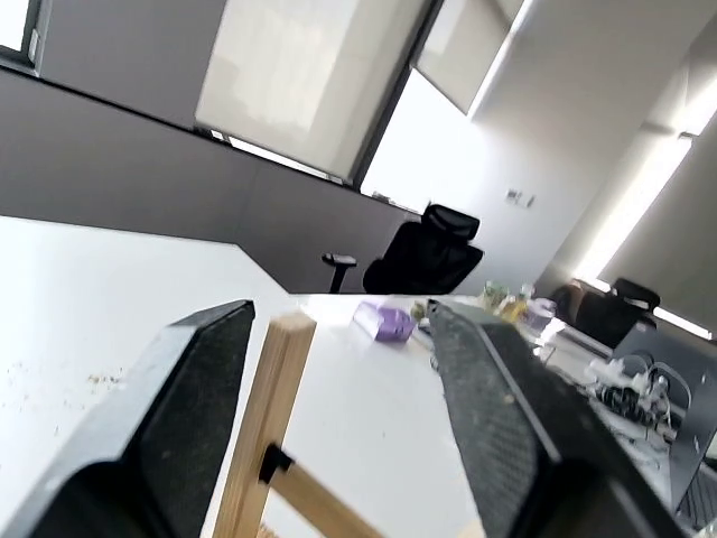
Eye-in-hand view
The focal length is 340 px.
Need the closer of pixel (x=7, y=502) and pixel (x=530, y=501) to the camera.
Pixel (x=530, y=501), by the look of it.

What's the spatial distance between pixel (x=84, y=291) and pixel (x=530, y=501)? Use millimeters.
About 589 millimetres, straight-line.

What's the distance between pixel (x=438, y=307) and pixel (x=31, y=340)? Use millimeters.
Roughly 481 millimetres.

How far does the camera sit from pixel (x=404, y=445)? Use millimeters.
Estimated at 469 millimetres.

